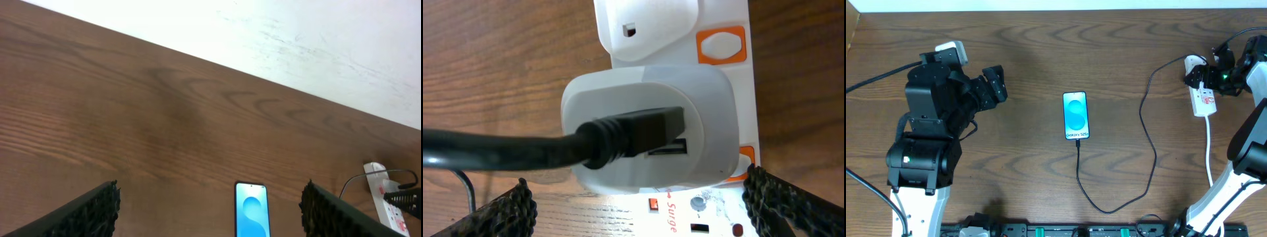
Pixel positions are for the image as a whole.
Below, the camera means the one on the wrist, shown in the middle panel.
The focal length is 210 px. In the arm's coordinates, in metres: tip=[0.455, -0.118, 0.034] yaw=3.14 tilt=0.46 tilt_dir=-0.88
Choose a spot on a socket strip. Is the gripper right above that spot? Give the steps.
Socket strip: pixel (706, 211)
Spot straight below the gripper: (652, 167)
Error right in the image ≈ 0.032 m
Error up in the image ≈ -0.011 m
Image right, in the arm's axes = (cos(yaw), sin(yaw)) = (cos(3.14), sin(3.14)) = (-1.000, 0.002)
Image up, in the arm's axes = (-sin(yaw), cos(yaw)) = (-0.002, -1.000)
Move = error right · image right + error up · image up = 0.032 · (-1.000, 0.002) + (-0.011) · (-0.002, -1.000) = (-0.032, 0.011) m
Target = tip + move = (0.455, -0.118) + (-0.032, 0.011) = (0.423, -0.107) m
Distance to move = √((-0.032)² + 0.011²) = 0.034 m
Lined up (within 0.02 m)? 0.034 ≥ 0.02, so no
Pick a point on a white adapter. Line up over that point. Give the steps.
White adapter: pixel (670, 95)
Spot straight below the gripper: (652, 167)
Error right in the image ≈ 0.019 m
Error up in the image ≈ 0.043 m
Image right, in the arm's axes = (cos(yaw), sin(yaw)) = (cos(3.14), sin(3.14)) = (-1.000, 0.002)
Image up, in the arm's axes = (-sin(yaw), cos(yaw)) = (-0.002, -1.000)
Move = error right · image right + error up · image up = 0.019 · (-1.000, 0.002) + 0.043 · (-0.002, -1.000) = (-0.019, -0.043) m
Target = tip + move = (0.455, -0.118) + (-0.019, -0.043) = (0.436, -0.161) m
Distance to move = √((-0.019)² + (-0.043)²) = 0.047 m
Lined up before the move (within 0.02 m)? 0.047 ≥ 0.02, so no
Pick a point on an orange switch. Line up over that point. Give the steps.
Orange switch: pixel (722, 44)
Spot straight below the gripper: (652, 167)
Error right in the image ≈ 0.036 m
Error up in the image ≈ 0.066 m
Image right, in the arm's axes = (cos(yaw), sin(yaw)) = (cos(3.14), sin(3.14)) = (-1.000, 0.002)
Image up, in the arm's axes = (-sin(yaw), cos(yaw)) = (-0.002, -1.000)
Move = error right · image right + error up · image up = 0.036 · (-1.000, 0.002) + 0.066 · (-0.002, -1.000) = (-0.036, -0.066) m
Target = tip + move = (0.455, -0.118) + (-0.036, -0.066) = (0.419, -0.184) m
Distance to move = √((-0.036)² + (-0.066)²) = 0.075 m
Lined up before the move (within 0.02 m)? 0.075 ≥ 0.02, so no
